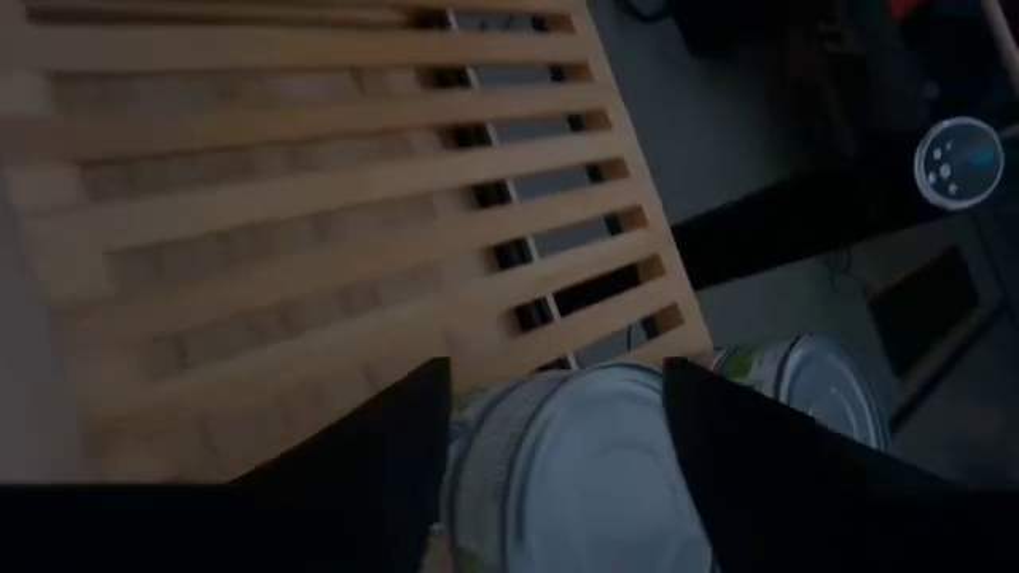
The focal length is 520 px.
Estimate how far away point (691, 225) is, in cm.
99.8
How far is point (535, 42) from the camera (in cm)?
26.2
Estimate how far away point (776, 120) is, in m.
2.495
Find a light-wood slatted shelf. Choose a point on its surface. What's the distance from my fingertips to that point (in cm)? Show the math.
Where the fingertips would meet: at (565, 377), depth ≈ 10.9 cm
Light-wood slatted shelf: at (287, 207), depth ≈ 17.7 cm
Forward = object depth - fingertip depth = 17.7 - 10.9 = 6.8 cm
Right of the fingertips ≈ -8.9 cm
Down from the fingertips ≈ -4.7 cm
Total distance = sqrt(forward^2 + right^2 + down^2) = sqrt(6.8^2 + (-8.9)^2 + (-4.7)^2) = 12.1 cm
